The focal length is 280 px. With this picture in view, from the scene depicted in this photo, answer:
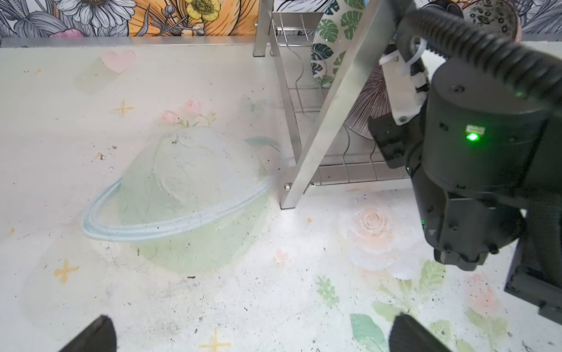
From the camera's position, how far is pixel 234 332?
1.024 ft

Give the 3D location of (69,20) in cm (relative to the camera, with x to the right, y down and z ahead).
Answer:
(-35.4, -24.3, 44.0)

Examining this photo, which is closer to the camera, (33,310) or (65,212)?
(33,310)

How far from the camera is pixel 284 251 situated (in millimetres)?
361

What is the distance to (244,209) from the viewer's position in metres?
0.37

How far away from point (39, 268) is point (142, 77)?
0.28 m

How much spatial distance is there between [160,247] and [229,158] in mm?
143

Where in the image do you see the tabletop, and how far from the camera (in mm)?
(35, 190), 330 mm

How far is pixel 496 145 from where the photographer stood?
0.15 m

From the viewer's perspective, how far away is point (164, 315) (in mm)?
305

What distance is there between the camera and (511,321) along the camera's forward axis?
1.246 ft

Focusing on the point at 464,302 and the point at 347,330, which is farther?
the point at 464,302

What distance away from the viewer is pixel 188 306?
12.32 inches

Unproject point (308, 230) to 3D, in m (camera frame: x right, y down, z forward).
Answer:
(0.034, 0.066, 0.377)

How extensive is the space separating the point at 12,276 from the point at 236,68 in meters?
0.40

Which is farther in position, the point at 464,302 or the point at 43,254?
the point at 464,302

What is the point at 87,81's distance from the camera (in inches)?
16.11

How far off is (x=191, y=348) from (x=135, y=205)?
0.17m
